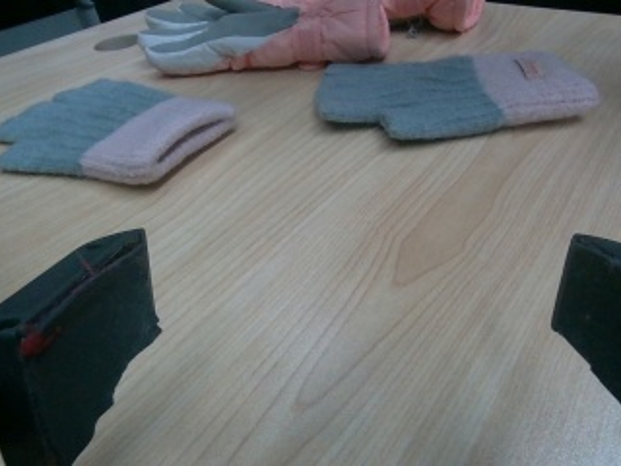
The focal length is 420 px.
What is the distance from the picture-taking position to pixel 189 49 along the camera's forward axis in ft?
1.053

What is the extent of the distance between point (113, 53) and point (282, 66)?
0.182 metres

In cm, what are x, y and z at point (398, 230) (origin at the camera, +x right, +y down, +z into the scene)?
(3.9, -0.1, 18.4)

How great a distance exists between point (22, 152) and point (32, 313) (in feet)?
0.777

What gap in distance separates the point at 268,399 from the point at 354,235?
0.261 ft

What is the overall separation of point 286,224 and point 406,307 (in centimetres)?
6.9

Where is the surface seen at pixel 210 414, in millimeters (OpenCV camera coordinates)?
(-31, 56, 130)

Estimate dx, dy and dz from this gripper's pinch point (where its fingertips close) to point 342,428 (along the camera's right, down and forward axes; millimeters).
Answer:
(-1, 50, 10)

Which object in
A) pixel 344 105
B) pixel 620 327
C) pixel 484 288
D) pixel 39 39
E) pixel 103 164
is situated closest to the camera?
pixel 620 327

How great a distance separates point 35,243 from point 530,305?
0.707ft

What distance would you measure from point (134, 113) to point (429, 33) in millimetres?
254

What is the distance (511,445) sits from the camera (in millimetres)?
116

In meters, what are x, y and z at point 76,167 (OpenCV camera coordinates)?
(-0.130, -0.036, 0.234)

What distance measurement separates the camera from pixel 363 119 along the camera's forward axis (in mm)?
245

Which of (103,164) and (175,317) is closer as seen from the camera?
(175,317)

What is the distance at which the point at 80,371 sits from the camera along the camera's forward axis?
0.231 feet

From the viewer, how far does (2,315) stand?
6.2cm

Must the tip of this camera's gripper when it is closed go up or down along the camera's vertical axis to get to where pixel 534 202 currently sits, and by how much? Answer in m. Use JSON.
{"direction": "up", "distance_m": 0.021}

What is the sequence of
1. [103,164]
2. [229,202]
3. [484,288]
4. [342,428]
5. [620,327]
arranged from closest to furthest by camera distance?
[620,327]
[342,428]
[484,288]
[229,202]
[103,164]

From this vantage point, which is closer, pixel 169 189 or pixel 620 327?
pixel 620 327

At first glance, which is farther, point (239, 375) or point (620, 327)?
point (239, 375)

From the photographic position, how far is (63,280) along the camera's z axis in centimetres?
7.2

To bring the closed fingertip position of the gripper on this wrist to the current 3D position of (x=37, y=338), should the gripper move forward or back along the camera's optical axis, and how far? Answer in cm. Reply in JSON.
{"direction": "back", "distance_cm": 5.2}

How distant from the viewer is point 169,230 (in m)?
0.198

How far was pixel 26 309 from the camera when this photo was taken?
0.063 meters

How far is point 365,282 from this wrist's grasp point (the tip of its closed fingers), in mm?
52

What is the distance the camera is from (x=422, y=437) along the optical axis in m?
0.119
